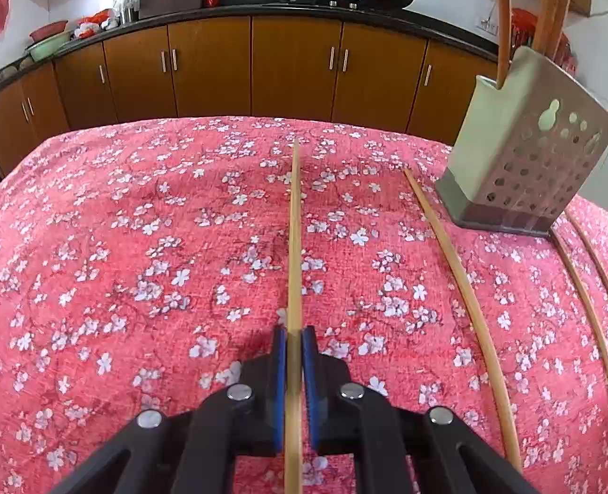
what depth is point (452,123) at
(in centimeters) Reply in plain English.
The camera is 124 cm from point (452,123).
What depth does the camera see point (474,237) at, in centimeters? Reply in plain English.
Point (474,237) sits about 19 cm away.
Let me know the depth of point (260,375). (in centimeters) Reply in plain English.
The depth is 9 cm.
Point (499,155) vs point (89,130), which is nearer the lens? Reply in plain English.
Point (499,155) is closer to the camera.
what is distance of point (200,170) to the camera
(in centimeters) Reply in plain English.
The camera is 21 cm from point (200,170).
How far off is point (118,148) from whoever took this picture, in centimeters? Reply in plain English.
It's roughly 23 cm from the lens.
